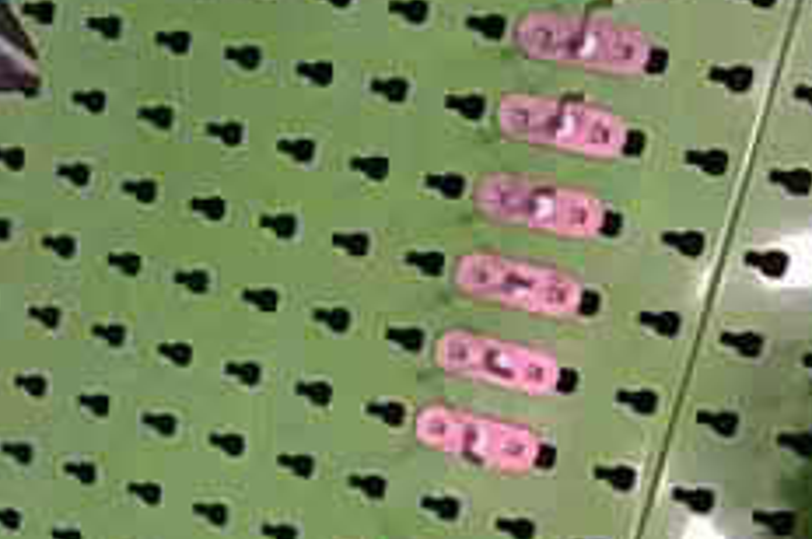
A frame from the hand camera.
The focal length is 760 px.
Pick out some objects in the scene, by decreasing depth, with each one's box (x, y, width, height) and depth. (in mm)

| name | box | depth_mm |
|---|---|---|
| pink pegboard hook | [416, 406, 140, 66] | 506 |
| pink pegboard hook | [434, 329, 130, 67] | 500 |
| pink pegboard hook | [455, 256, 147, 62] | 494 |
| pink pegboard hook | [476, 175, 133, 63] | 493 |
| small metal hook | [528, 186, 28, 34] | 490 |
| pink pegboard hook | [497, 91, 133, 67] | 483 |
| small metal hook | [553, 91, 35, 49] | 482 |

